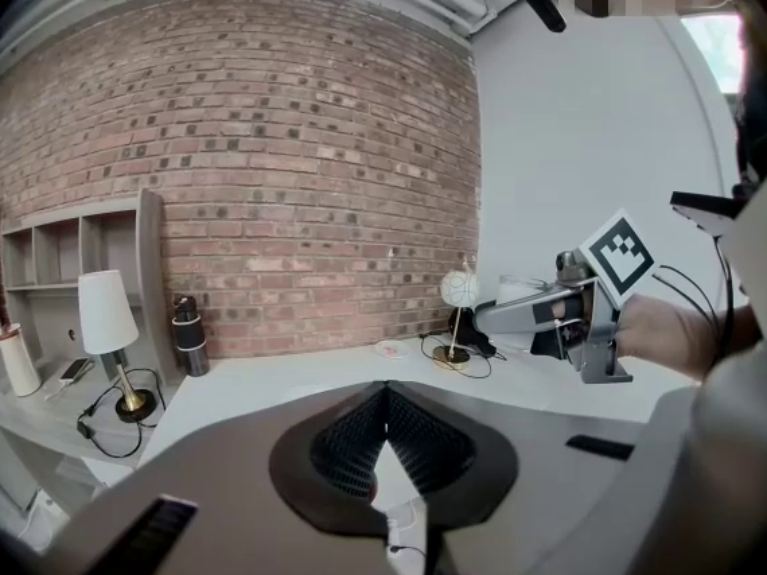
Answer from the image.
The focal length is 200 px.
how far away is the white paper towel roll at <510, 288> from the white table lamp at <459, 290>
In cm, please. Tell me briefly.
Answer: Roughly 42 centimeters.
